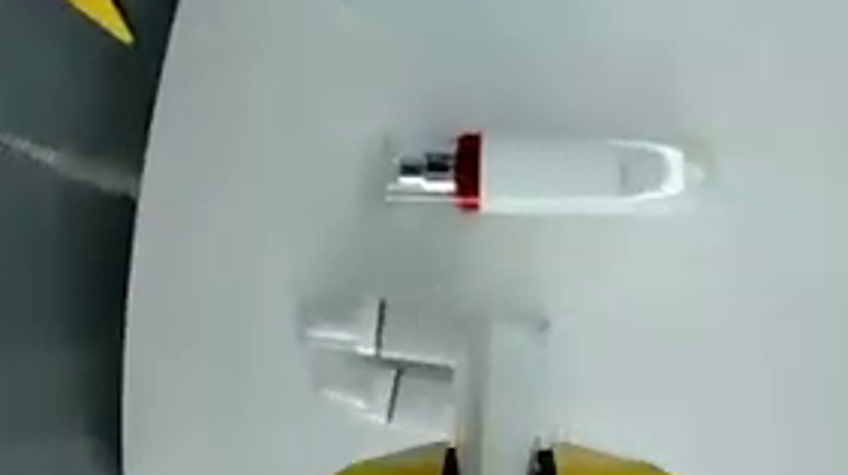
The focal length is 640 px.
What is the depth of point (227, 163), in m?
0.332
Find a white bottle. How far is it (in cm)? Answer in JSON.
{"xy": [485, 169], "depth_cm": 30.1}
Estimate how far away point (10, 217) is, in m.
0.275
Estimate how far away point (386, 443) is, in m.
0.312
